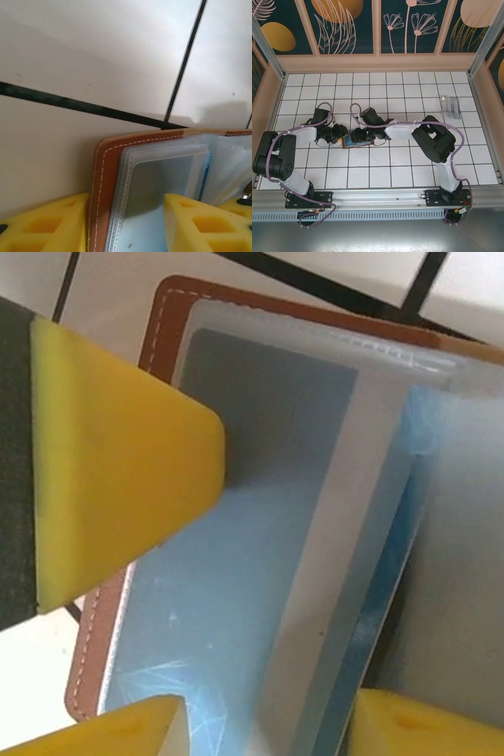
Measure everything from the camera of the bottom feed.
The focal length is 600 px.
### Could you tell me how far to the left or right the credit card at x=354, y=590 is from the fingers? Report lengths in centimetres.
right: 1.4 centimetres

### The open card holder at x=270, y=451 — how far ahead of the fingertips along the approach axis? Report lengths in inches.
about 1.1 inches

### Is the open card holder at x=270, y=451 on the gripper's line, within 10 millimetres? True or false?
false

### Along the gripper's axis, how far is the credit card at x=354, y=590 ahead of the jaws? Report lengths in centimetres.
about 1.0 centimetres

